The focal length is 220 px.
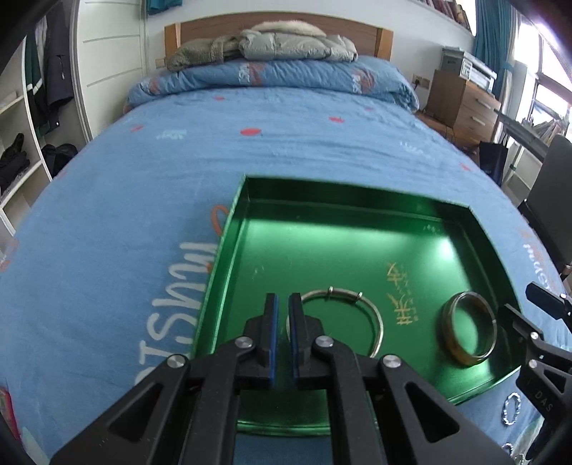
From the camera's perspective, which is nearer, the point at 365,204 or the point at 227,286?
the point at 227,286

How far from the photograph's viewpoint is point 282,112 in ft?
1.641

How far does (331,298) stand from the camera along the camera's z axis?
16.6 cm

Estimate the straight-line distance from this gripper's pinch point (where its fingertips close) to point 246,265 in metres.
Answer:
0.064

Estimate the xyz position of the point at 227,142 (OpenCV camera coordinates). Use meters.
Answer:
(-0.100, -0.176, 0.357)

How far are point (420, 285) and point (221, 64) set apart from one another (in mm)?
1144

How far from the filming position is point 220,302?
15.5 cm

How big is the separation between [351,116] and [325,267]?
0.563 metres

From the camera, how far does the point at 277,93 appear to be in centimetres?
70.8

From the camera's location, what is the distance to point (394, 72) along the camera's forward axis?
0.830 m

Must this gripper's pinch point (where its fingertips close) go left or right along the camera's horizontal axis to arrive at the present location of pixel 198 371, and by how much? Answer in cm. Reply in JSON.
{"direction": "left", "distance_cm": 2.7}

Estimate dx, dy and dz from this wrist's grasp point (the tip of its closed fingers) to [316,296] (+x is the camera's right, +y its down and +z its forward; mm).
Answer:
(26, 9, 36)

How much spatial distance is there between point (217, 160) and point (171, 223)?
0.141 metres

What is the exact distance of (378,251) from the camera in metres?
0.200

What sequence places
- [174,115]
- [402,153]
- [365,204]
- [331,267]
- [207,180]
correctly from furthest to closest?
1. [174,115]
2. [402,153]
3. [207,180]
4. [365,204]
5. [331,267]

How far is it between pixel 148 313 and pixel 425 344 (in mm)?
227

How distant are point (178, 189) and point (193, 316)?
17.7 cm

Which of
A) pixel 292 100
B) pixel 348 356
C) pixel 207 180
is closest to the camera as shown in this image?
pixel 348 356

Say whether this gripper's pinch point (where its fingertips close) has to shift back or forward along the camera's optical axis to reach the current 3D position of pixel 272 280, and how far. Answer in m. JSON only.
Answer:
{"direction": "forward", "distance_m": 0.046}

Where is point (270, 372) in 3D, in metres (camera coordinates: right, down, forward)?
(-0.004, 0.041, 0.060)

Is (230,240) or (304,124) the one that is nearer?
(230,240)

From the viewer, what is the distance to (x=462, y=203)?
289mm

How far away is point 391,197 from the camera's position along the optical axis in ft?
0.738

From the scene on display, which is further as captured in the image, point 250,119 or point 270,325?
point 250,119

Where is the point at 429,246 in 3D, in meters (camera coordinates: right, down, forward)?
(0.166, 0.006, 0.209)

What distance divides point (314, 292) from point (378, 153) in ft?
1.103

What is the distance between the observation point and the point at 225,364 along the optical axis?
0.057 metres
